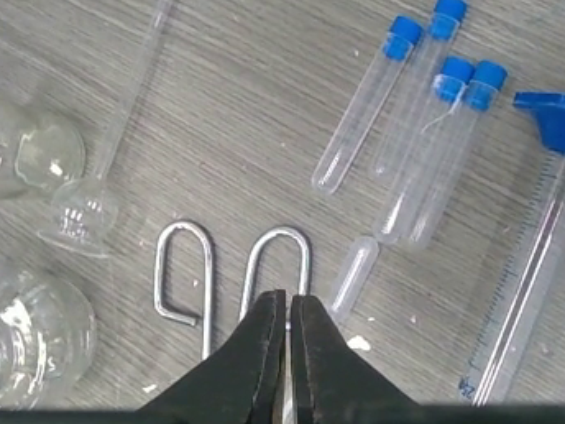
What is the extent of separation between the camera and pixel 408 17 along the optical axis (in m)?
0.288

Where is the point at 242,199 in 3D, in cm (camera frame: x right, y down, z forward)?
(-1.9, -0.6, 30.7)

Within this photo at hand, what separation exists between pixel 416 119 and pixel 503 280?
7.9 cm

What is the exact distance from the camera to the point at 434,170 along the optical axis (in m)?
0.280

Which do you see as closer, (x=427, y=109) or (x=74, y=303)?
(x=427, y=109)

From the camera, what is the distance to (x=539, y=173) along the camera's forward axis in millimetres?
270

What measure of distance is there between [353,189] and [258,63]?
75 millimetres

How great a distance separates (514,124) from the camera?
0.898 feet

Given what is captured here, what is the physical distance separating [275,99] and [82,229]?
10.9 cm

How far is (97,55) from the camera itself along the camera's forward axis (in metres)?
0.330

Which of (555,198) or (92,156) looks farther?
(92,156)

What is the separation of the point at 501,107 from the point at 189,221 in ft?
0.499

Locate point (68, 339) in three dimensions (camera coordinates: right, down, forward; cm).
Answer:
(-10.6, 6.3, 31.8)

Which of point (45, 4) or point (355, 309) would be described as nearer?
point (355, 309)

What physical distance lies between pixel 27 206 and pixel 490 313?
23.7cm

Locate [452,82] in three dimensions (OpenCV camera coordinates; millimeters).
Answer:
(72, -54, 272)

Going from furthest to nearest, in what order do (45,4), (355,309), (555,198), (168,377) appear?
(45,4)
(168,377)
(355,309)
(555,198)

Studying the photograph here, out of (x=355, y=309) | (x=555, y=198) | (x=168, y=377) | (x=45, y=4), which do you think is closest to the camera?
(x=555, y=198)

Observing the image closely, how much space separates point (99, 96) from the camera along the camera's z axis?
329mm

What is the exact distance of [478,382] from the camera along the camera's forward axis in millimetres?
274

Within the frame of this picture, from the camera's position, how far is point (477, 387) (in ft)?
0.900

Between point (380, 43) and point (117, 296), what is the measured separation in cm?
17.6

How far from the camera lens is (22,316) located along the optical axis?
31.4 cm
